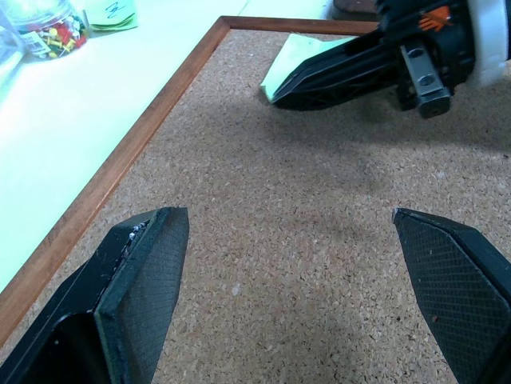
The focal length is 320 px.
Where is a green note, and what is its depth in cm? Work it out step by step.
Location: (107, 15)
Endpoints: (87, 15), (136, 15)
Size in pixels = 136 - 87 = 49 px
True size: about 5.5 cm
Depth = focal length * true size / size in pixels = 320 * 5.5 / 49 = 35.9 cm
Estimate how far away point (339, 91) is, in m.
0.178
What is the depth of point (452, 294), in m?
0.073
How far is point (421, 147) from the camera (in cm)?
17.5
